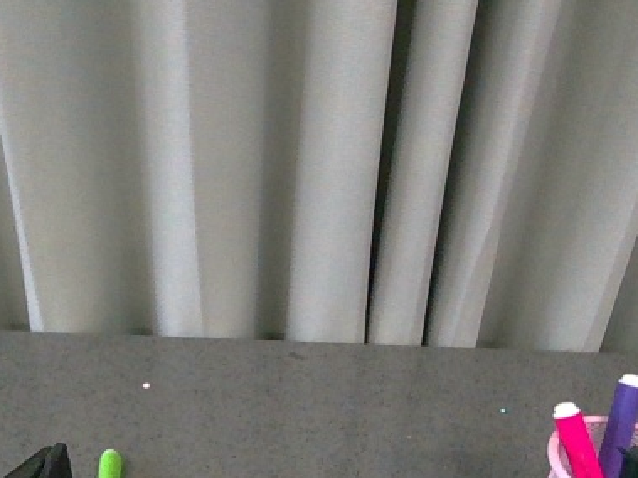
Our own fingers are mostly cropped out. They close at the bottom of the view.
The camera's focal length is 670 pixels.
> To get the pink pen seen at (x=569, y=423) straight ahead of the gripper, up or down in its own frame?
Down.
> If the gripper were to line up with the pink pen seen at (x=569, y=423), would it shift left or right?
Right.
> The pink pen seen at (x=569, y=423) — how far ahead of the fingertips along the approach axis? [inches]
8.5 inches.
